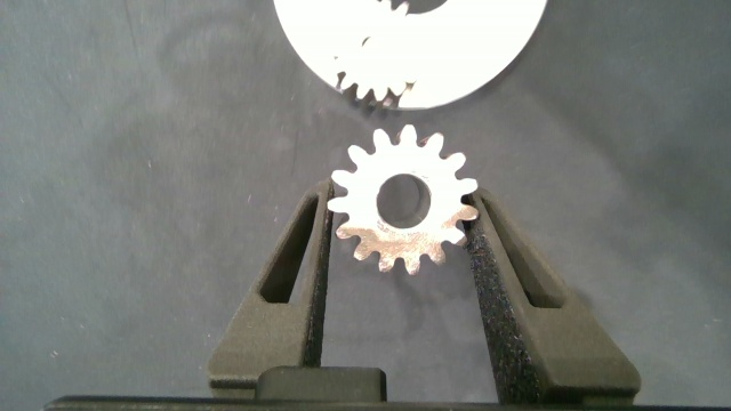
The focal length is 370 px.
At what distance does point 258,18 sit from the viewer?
190mm

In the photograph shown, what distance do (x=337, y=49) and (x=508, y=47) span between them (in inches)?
3.29

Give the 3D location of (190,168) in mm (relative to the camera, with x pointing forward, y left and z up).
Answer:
(194, 92, 19)

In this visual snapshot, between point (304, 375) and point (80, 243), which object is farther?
point (80, 243)

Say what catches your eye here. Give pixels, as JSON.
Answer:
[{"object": "smaller gear", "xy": [403, 212]}]

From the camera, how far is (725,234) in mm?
193

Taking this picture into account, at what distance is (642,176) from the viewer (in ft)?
0.63

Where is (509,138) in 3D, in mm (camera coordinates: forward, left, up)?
(192, -75, 34)

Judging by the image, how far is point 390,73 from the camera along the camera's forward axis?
0.594 ft

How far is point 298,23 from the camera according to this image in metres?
0.18

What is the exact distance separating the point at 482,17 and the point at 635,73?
0.09 meters

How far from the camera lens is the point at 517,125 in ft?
0.63

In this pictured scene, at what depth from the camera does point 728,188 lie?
192mm

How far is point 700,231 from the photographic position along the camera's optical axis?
0.19 m

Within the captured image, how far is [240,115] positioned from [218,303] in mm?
100

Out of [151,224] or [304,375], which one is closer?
[304,375]

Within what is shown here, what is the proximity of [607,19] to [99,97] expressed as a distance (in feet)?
0.88
